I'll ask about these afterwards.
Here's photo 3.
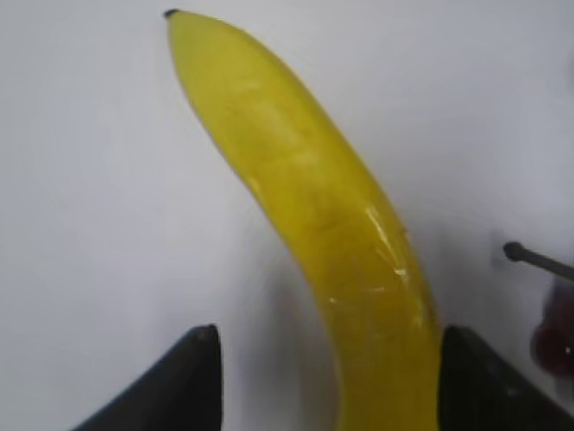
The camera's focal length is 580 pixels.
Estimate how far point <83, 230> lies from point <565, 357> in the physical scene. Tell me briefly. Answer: ~12.6 centimetres
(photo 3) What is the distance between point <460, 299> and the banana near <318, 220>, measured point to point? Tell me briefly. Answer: Looks like 4.9 centimetres.
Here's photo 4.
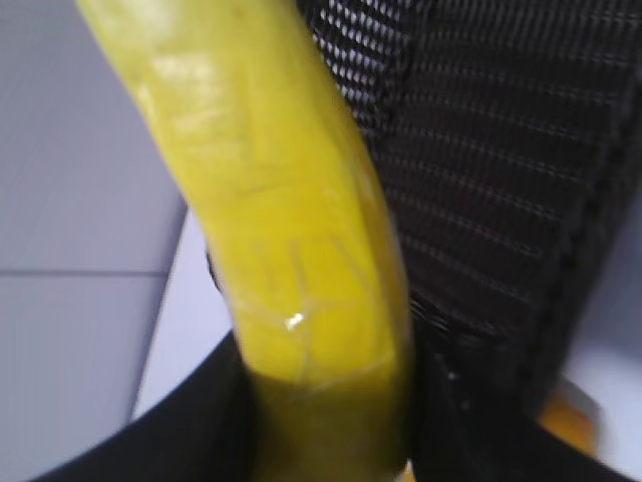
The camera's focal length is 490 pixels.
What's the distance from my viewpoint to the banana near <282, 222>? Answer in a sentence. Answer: I'd say 8.0 centimetres.
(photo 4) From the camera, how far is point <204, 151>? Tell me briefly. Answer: About 7.8 centimetres from the camera.
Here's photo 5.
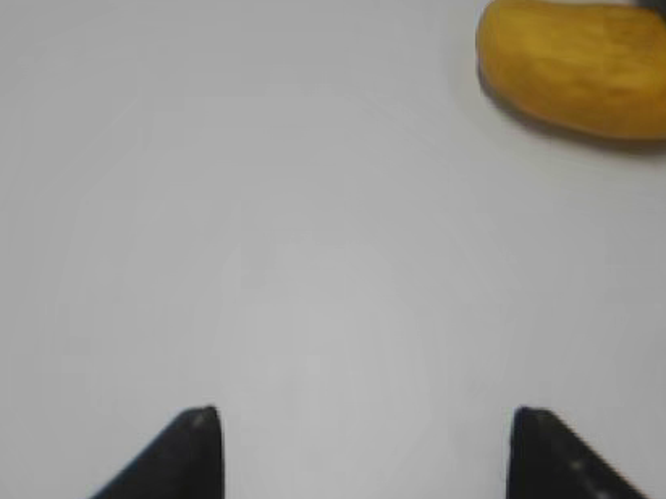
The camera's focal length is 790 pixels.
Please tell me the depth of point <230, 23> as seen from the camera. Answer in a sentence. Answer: Its depth is about 45.9 centimetres.
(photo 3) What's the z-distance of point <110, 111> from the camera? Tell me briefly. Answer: Somewhere near 15.0 centimetres.
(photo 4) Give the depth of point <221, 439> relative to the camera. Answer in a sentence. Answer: I'd estimate 7.8 centimetres.
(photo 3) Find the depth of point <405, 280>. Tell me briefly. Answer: 13.2 centimetres, roughly.
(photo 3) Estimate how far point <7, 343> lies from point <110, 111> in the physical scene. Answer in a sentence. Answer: That's roughly 6.8 centimetres.
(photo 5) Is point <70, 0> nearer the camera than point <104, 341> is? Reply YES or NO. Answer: NO.
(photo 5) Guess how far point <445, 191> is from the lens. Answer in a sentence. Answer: Point <445, 191> sits about 40.5 centimetres away.
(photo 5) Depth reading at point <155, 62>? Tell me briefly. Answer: Looks like 44.7 centimetres.
